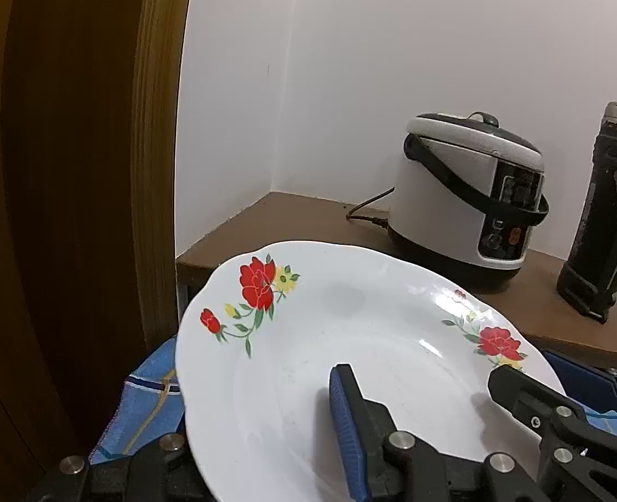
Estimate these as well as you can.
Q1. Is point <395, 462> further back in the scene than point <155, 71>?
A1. No

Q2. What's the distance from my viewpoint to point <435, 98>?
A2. Relative to the camera, point <435, 98> sits at a depth of 623 millimeters.

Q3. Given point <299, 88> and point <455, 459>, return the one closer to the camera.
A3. Between point <299, 88> and point <455, 459>, the lens is nearest to point <455, 459>.

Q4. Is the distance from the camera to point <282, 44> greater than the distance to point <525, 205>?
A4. Yes

